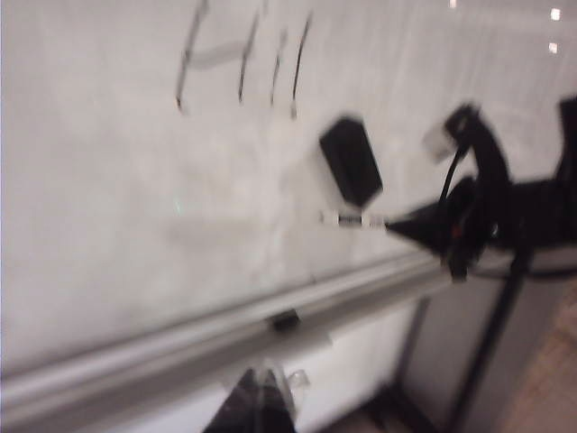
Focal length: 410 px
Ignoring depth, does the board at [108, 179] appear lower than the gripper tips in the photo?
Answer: no
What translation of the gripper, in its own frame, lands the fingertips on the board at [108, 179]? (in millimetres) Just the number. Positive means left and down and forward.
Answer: +143, +53, +235
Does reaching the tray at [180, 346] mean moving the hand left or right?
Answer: left
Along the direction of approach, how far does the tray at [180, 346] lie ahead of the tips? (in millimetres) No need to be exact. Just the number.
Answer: 258
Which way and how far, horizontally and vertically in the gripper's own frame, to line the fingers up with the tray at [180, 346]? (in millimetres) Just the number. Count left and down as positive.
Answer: +119, +262
